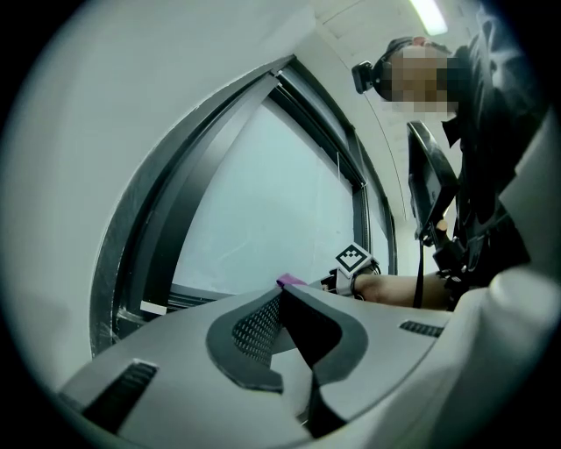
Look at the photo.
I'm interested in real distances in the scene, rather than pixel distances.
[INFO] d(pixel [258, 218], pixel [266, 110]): 45 cm.
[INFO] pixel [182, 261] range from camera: 21 cm.
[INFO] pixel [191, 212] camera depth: 17 cm.
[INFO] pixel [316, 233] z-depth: 50 cm.
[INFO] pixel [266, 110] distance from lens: 43 cm.
